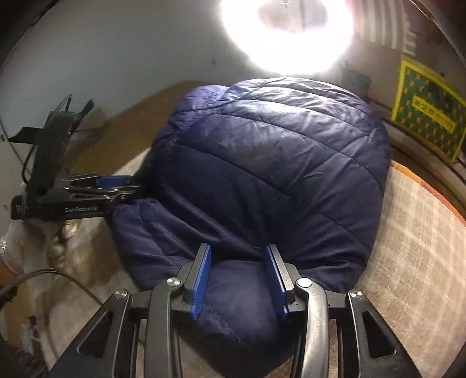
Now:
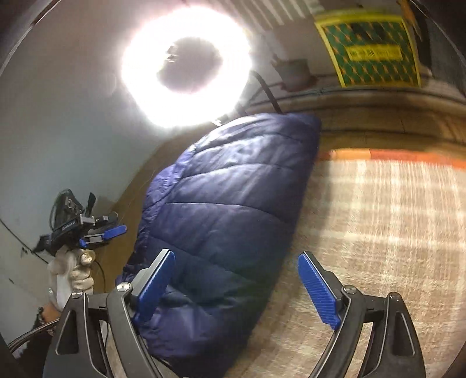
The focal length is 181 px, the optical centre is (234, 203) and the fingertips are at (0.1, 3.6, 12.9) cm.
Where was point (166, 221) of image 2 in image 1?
[216, 131]
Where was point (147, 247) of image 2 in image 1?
[171, 159]
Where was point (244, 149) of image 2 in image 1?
[339, 108]
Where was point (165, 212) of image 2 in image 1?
[216, 122]
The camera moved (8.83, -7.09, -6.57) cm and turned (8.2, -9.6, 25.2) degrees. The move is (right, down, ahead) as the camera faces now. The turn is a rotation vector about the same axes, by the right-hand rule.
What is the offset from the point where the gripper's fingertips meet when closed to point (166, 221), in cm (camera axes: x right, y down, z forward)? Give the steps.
Match in image 1: (216, 131)
Lens distortion: small
Corrected for the turn = (216, 131) rotated by (-8.2, 9.6, -25.2) degrees = (224, 167)
Disparity in x = 224 − 166 = 58 px
Pixels from centre = 224 − 234 = -10 px
Depth = (focal length × move right − pixels from centre × move ahead) / disparity = (181 × 8.83 − (-10) × (-6.57)) / 58 = (1598.23 − 65.7) / 58 = 1532.53 / 58 = 26.4 cm
Right of the camera ≈ -10.5 cm
Down from the camera ≈ 2.8 cm
Offset = (right, down, depth) − fingertips = (-10.5, 2.8, 26.4) − (0.1, 3.6, 12.9) = (-10.6, -0.8, 13.5) cm
Between the fingers? no
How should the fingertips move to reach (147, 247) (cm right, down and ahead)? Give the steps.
Match in image 1: (171, 159)
Lens distortion: too large to triangulate
Depth by eye ≈ 27.5 cm
Right of the camera ≈ -14.9 cm
Down from the camera ≈ 7.5 cm
Offset = (right, down, depth) − fingertips = (-14.9, 7.5, 27.5) − (0.1, 3.6, 12.9) = (-15.0, 3.9, 14.6) cm
Between the fingers? no
